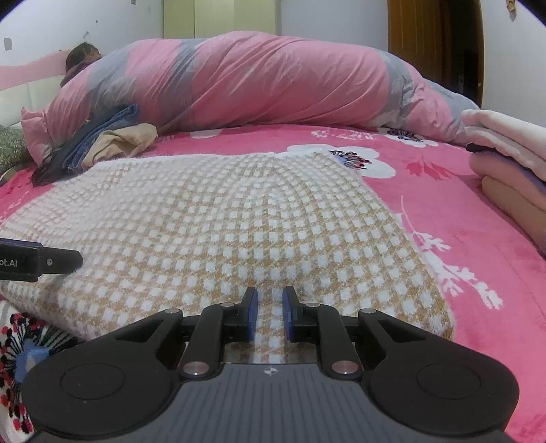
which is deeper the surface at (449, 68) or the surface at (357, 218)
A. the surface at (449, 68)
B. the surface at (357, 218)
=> A.
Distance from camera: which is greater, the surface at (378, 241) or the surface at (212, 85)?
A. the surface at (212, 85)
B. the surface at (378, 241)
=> A.
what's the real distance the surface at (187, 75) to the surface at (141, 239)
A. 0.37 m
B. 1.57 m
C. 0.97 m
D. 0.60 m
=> D.
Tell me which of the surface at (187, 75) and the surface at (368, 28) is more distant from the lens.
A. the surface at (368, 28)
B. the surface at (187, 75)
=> A.
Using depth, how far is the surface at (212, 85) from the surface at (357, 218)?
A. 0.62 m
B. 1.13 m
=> A.
